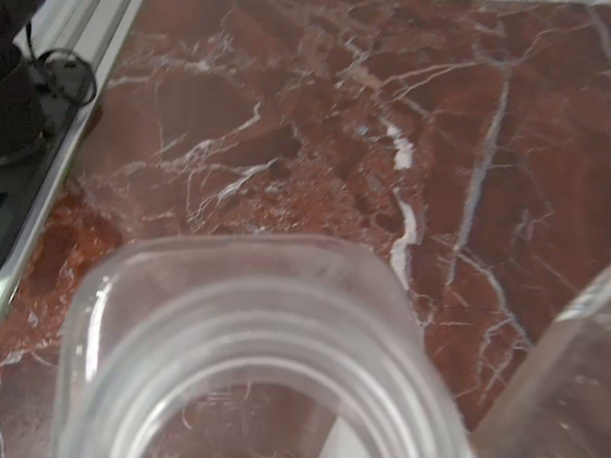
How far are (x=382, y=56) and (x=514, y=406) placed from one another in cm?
33.4

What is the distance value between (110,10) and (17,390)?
36.6 centimetres

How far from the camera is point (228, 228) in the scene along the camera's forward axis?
1.139ft

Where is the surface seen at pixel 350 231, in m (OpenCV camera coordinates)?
(0.027, 0.001, 0.351)

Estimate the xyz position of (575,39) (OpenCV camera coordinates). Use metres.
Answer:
(0.236, -0.156, 0.508)

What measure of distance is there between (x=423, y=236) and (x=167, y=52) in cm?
27.6

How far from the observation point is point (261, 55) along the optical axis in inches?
18.79

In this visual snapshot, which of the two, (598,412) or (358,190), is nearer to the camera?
(598,412)

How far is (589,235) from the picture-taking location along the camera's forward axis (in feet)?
1.178

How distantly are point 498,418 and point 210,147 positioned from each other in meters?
0.259

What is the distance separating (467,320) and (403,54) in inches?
10.02

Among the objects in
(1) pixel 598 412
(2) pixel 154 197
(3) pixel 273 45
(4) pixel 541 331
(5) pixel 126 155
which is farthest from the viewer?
(3) pixel 273 45

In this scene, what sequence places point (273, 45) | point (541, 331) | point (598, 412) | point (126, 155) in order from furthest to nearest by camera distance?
point (273, 45), point (126, 155), point (541, 331), point (598, 412)

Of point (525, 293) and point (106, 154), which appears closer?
point (525, 293)

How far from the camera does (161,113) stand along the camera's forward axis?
1.377ft

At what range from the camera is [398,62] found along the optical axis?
18.75 inches

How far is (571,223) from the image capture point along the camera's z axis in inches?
14.37

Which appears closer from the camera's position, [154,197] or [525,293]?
[525,293]

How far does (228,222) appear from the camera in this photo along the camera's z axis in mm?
350

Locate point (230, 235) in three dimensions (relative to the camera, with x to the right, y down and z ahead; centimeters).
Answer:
(-4.9, 0.4, 34.3)

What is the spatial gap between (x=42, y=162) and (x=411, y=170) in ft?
0.841

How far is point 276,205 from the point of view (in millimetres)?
362

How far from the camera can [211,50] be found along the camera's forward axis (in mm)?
480
